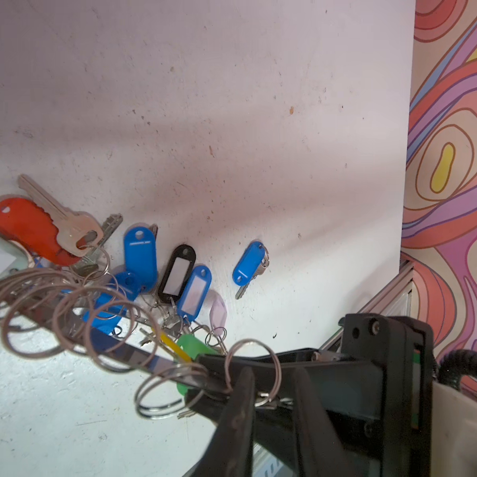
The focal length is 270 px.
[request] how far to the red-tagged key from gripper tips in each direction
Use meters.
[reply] 0.146 left, 0.023 up, 0.084 forward
